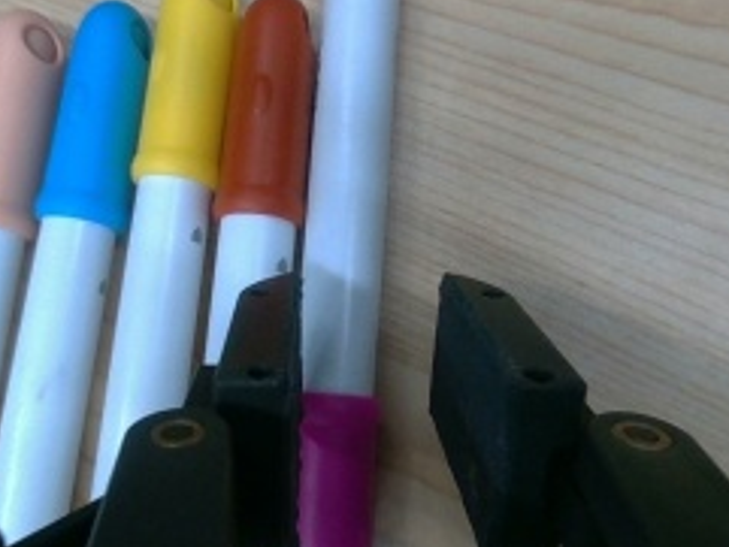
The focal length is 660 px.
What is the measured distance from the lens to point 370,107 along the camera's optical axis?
12.4 centimetres

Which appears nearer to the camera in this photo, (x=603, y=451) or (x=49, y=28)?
(x=603, y=451)

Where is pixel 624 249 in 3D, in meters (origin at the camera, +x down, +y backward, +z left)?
(-0.004, -0.131, -0.049)

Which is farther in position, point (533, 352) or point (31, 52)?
point (31, 52)

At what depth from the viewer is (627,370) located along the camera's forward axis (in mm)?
126

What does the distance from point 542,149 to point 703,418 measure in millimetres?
58

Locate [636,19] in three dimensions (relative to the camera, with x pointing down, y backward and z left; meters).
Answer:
(-0.051, -0.141, -0.055)

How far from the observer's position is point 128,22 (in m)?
0.130

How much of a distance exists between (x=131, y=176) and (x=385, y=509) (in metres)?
0.080

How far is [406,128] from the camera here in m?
0.137

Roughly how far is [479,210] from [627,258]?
0.029 metres

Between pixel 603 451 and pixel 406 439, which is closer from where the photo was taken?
pixel 603 451

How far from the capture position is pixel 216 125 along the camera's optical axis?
0.411 feet

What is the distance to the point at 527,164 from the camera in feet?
0.442

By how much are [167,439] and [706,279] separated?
10.5 centimetres

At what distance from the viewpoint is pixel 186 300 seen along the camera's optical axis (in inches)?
4.69

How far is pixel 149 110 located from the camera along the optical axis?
12.5cm

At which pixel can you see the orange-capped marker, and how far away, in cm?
(264,134), 12.2 cm
